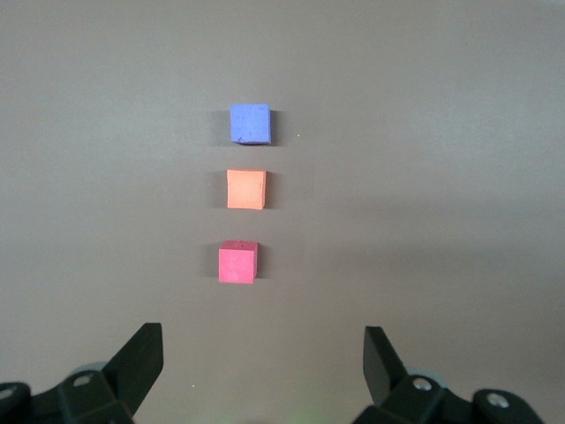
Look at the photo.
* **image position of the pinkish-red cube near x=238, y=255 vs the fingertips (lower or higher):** higher
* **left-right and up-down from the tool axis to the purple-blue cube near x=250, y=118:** 4.6 cm left, then 18.3 cm up
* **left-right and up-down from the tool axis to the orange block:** 5.5 cm left, then 8.0 cm up
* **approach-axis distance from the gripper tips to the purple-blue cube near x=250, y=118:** 39.9 cm
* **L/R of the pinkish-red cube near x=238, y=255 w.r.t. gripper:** left
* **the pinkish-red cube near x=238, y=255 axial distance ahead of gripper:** 41.5 cm
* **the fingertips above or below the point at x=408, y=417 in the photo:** above
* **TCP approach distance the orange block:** 40.9 cm
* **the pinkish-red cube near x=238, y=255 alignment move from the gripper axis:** 6.9 cm left, then 4.2 cm down
